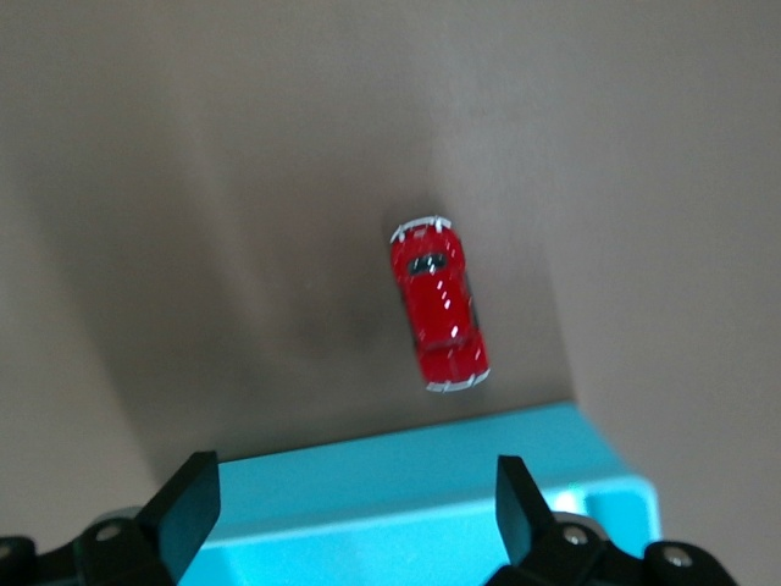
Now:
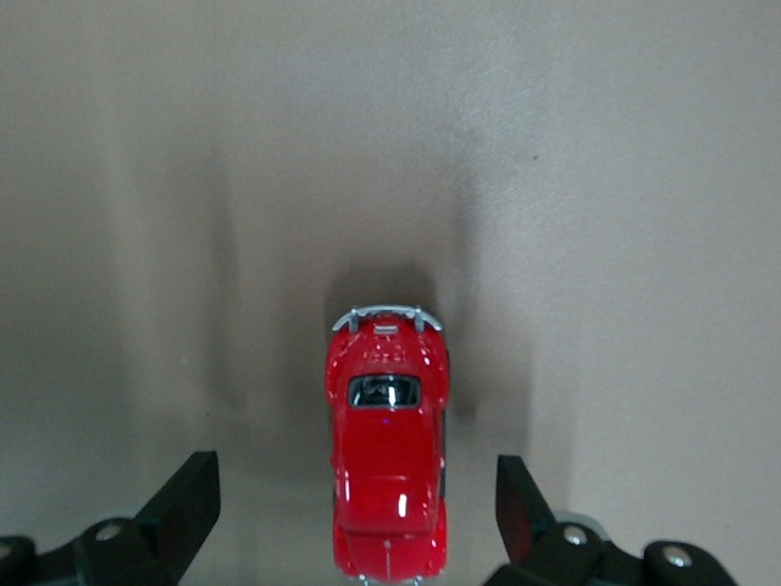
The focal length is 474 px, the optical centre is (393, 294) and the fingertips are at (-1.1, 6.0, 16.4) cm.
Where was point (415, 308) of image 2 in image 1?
[434, 216]
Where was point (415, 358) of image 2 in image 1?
[439, 243]
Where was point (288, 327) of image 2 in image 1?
[364, 250]
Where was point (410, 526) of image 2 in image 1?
[460, 340]
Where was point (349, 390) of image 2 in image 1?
[407, 268]
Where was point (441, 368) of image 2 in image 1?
[455, 245]
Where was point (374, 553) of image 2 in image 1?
[442, 363]
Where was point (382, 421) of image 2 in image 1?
[427, 279]
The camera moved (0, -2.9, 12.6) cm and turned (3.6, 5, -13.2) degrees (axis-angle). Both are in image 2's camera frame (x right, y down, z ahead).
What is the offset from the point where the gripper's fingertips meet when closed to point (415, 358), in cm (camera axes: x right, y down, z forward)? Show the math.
Same point in image 1: (439, 243)
Lens distortion: small
With the camera's turn undone = (439, 243) rotated by (-3.6, -5, 13.2) degrees = (405, 280)
Disparity in y = 280 − 358 = -78 px
Pixels from centre = 280 − 294 = -14 px
Depth = (focal length × move down − pixels from centre × move ahead) / disparity = (474 × (-2.9) − (-14) × 12.6) / (-78) = (-1374.6 − (-176.4)) / (-78) = -1198.2 / (-78) = 15.4 cm
Right of the camera = (x − centre x) × depth / focal length = (415 − 393) × 15.4 / 474 = 0.7 cm
Down from the camera = (y − centre y) × depth / focal length = (358 − 294) × 15.4 / 474 = 2.1 cm
Offset = (right, down, depth) − fingertips = (0.7, 2.1, 15.4) − (-1.1, 6.0, 16.4) = (1.8, -3.9, -1.0) cm
Between the fingers? no
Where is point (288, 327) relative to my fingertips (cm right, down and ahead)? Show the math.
Same point in image 1: (364, 250)
Lens distortion: small
With the camera's turn undone = (364, 250) rotated by (-3.6, -5, 13.2) degrees = (330, 269)
Disparity in y = 269 − 327 = -58 px
Pixels from centre = 269 − 294 = -25 px
Depth = (focal length × move down − pixels from centre × move ahead) / disparity = (474 × (-2.9) − (-25) × 12.6) / (-58) = (-1374.6 − (-315)) / (-58) = -1059.6 / (-58) = 18.3 cm
Right of the camera = (x − centre x) × depth / focal length = (288 − 393) × 18.3 / 474 = -4.1 cm
Down from the camera = (y − centre y) × depth / focal length = (327 − 294) × 18.3 / 474 = 1.3 cm
Offset = (right, down, depth) − fingertips = (-4.1, 1.3, 18.3) − (-1.1, 6.0, 16.4) = (-3.0, -4.7, 1.9) cm
Between the fingers? no
